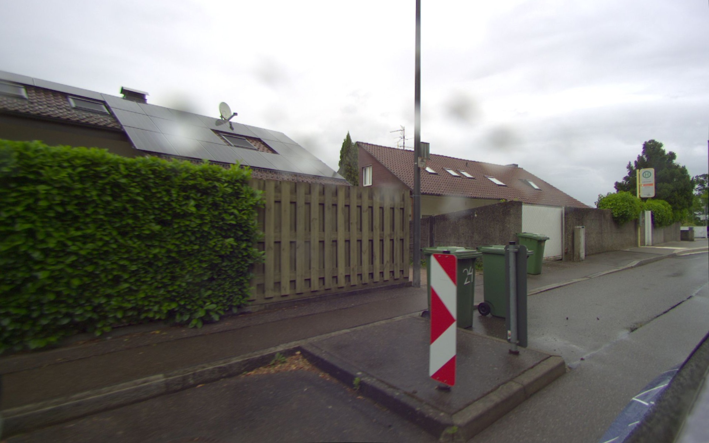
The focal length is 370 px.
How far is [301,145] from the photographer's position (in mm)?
17048

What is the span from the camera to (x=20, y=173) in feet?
11.6

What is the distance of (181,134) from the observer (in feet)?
40.2

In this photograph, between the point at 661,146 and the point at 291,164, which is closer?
the point at 291,164

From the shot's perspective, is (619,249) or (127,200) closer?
(127,200)

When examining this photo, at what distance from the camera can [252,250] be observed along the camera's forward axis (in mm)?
5164

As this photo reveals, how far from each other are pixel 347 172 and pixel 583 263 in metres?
10.7

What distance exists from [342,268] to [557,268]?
7252mm

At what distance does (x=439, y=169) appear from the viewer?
2476 centimetres

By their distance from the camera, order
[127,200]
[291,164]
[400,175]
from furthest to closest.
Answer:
[400,175], [291,164], [127,200]

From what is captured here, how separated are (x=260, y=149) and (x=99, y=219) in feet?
36.0

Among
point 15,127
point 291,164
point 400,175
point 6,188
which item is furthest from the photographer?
point 400,175

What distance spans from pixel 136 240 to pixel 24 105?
8.57 meters

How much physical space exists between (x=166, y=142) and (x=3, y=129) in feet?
13.1

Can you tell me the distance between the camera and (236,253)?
5.05 metres

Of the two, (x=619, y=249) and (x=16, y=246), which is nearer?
(x=16, y=246)

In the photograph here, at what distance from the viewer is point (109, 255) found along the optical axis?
402 cm

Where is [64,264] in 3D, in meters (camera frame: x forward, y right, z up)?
(3.76, -2.93, -0.47)

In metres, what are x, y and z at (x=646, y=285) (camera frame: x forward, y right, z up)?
(8.23, 6.65, -1.48)

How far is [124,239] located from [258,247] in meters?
1.74

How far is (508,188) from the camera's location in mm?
26260

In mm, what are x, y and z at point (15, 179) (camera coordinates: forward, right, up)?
(3529, -3218, 345)

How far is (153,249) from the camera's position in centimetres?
434
